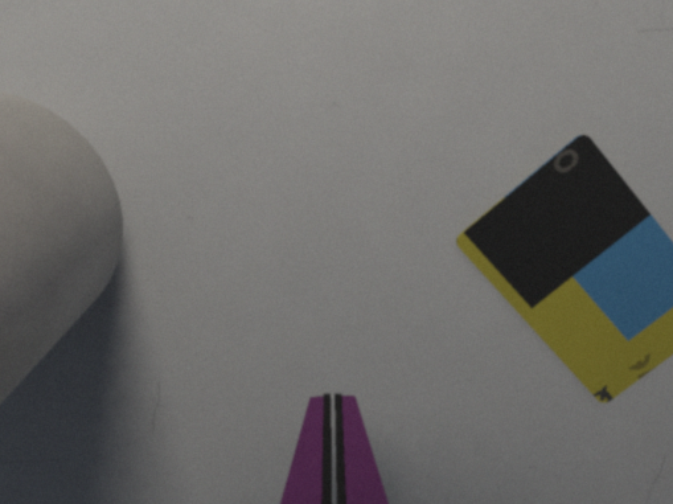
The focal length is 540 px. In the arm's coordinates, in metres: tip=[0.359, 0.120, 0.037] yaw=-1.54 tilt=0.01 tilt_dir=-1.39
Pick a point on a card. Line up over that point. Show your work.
Card: at (591, 270)
Spot straight below the gripper: (329, 295)
Offset right in the picture ≈ 0.088 m
Offset up in the picture ≈ 0.006 m
Picture right, in the arm's axes = (cos(yaw), sin(yaw)) = (cos(-1.54), sin(-1.54)) = (0.031, -1.000)
Picture up, in the arm's axes = (-sin(yaw), cos(yaw)) = (1.000, 0.031)
Move = offset right × picture right + offset up × picture up = 0.088 × (0.031, -1.000) + 0.006 × (1.000, 0.031) = (0.009, -0.088) m
New position = tip + move = (0.359, 0.120) + (0.009, -0.088) = (0.368, 0.032) m
Distance to move = √(0.009² + (-0.088)²) = 0.088 m
Already lined up (within 0.02 m)? 0.088 ≥ 0.02, so no
